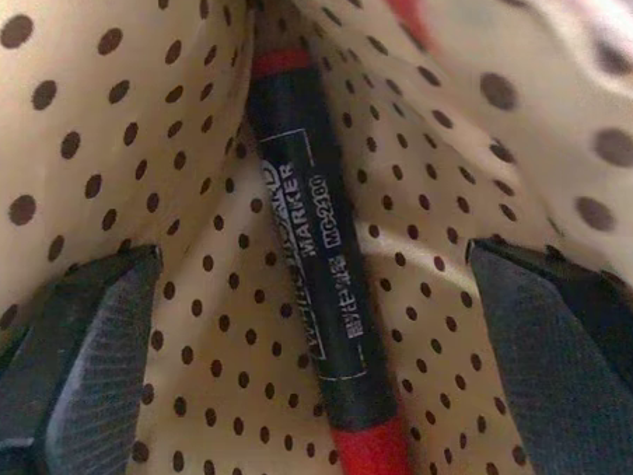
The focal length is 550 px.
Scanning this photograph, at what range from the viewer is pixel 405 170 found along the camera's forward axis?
0.131m

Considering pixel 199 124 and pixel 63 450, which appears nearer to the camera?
pixel 63 450

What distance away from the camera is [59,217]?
7.7 centimetres

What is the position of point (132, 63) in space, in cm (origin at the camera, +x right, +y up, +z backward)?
(-2.6, 2.5, -7.6)

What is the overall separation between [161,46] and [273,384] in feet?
0.311

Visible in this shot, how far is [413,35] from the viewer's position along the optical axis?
0.067m

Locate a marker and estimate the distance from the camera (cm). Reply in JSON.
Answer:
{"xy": [328, 342], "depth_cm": 14.3}

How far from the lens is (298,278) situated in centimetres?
14.2

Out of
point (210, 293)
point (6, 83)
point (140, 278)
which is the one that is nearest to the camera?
point (6, 83)

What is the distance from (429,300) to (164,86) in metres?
0.090

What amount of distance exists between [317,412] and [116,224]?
0.089m

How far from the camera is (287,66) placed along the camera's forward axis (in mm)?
129

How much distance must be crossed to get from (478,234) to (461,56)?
60 millimetres

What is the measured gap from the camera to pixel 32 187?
0.228 ft

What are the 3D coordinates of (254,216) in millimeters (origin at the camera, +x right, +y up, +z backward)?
(-16, 6, -144)

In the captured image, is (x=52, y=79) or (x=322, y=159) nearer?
(x=52, y=79)

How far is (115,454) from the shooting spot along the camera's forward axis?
0.074 metres

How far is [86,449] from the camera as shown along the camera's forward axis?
66mm
